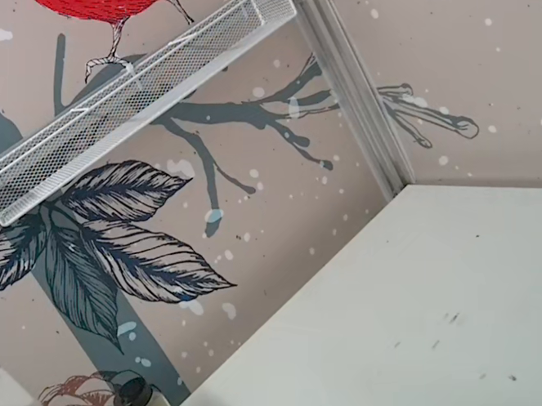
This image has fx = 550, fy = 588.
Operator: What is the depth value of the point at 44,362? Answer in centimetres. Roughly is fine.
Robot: 67
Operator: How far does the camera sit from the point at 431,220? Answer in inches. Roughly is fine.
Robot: 31
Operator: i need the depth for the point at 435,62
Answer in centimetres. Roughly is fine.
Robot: 79
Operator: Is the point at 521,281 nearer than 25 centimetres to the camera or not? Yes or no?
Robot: No.
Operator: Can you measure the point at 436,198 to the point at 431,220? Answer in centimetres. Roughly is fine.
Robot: 5
